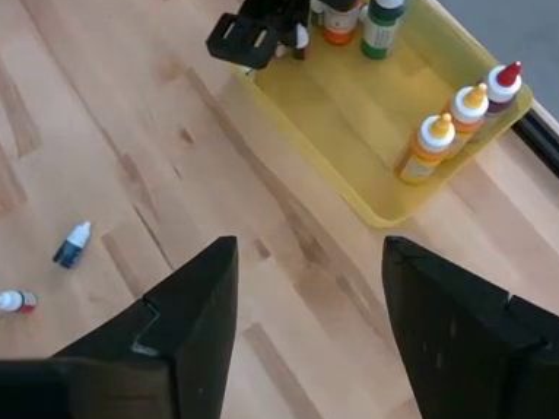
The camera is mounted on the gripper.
Counting the green-capped bottle @ [386, 8] and the red cap @ [508, 73], how many lie further left in the image than the red cap @ [508, 73]: one or none? one
Quick one: tapping the green-capped bottle @ [386, 8] to move it nearer the red cap @ [508, 73]. right or left side, as seen in the image? left
Turn the image a quarter turn counterclockwise. Which of the green-capped bottle @ [386, 8] or the white cap @ [6, 301] would then be further left? the green-capped bottle
